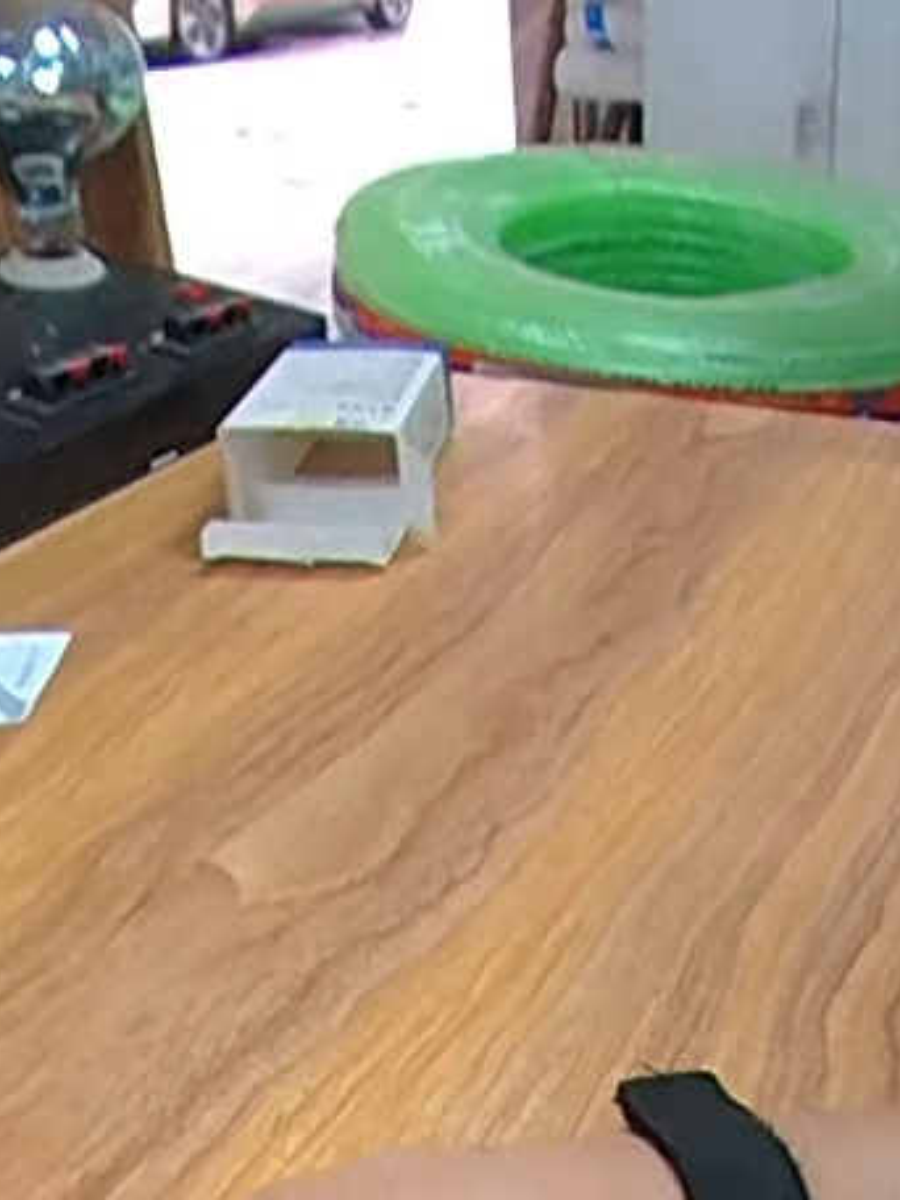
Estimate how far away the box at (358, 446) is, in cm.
72.1
